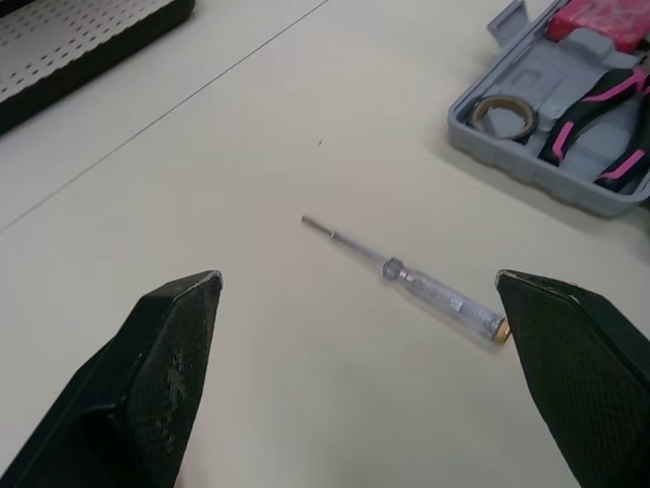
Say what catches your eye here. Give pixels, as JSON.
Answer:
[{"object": "slim clear-handled tester screwdriver", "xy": [406, 278]}]

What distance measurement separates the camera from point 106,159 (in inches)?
12.46

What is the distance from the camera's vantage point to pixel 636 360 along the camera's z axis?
6.0 cm

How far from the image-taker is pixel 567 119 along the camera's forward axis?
9.41 inches

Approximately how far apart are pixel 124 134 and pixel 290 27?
182mm

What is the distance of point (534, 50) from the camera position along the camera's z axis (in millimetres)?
287

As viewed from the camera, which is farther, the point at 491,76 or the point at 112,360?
the point at 491,76

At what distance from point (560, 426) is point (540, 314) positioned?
2.1 centimetres

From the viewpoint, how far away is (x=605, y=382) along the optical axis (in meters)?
0.064

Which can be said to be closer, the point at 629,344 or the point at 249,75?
the point at 629,344

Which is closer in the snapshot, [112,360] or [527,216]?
[112,360]

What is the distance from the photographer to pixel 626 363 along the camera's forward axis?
0.060 meters

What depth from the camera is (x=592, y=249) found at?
213 millimetres

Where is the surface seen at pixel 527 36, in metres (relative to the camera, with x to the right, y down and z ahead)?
(0.145, -0.152, 0.288)

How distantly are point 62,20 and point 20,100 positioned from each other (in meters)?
0.136

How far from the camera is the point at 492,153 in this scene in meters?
0.244

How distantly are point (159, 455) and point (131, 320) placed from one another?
0.023 meters

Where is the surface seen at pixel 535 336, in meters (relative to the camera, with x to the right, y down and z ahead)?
(0.045, 0.019, 0.086)
